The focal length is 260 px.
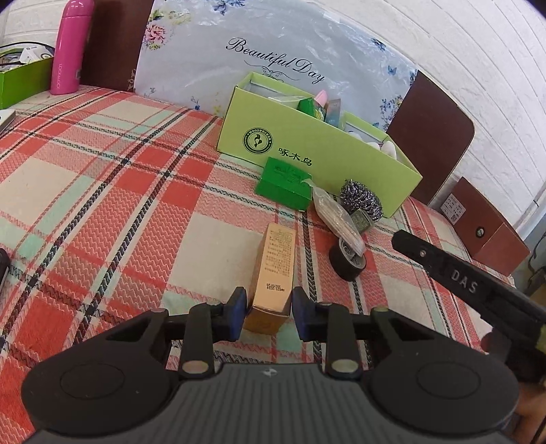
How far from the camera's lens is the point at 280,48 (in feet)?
1.106

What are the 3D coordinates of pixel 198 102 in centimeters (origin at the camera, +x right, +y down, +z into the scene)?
(-12.9, -23.2, 40.4)

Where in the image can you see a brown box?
(488, 225)

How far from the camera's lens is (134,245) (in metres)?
0.171

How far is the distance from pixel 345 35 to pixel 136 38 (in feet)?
1.191

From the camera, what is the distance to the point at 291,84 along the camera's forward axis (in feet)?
1.245

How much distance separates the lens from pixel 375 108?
39.6cm

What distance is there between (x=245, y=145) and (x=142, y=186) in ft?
0.452

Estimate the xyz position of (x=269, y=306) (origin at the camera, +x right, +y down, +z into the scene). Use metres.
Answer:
(0.000, 0.040, 0.134)

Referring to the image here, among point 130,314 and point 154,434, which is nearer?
point 154,434

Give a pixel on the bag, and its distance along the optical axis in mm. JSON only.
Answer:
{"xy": [336, 214], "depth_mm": 259}

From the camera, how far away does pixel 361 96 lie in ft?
1.259

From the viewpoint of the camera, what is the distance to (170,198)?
21.9 centimetres

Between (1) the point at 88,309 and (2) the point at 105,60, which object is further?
(2) the point at 105,60

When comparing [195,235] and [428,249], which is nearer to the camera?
[428,249]

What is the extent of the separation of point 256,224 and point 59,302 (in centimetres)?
18.0

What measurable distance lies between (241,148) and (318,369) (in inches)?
11.13

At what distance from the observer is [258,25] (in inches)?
12.20

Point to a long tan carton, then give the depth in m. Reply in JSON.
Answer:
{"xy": [275, 273], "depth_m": 0.150}

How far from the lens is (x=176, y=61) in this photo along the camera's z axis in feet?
1.136
